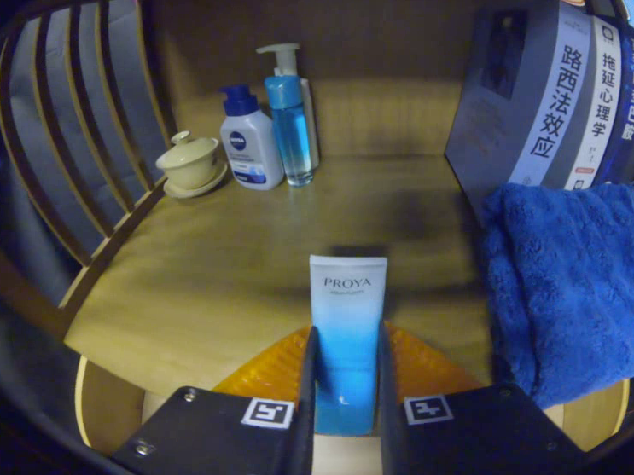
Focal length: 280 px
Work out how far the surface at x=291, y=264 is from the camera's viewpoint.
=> 0.23 metres.
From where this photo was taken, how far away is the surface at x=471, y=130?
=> 0.25 metres.
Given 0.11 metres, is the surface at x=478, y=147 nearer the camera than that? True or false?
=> False.
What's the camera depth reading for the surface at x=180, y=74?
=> 0.29 metres.
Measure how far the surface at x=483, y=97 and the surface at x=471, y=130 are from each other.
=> 0.05 metres.
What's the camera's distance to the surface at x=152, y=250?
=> 0.26 metres.
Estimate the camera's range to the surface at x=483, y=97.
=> 0.21 metres.
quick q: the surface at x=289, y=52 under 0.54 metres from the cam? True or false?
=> True.
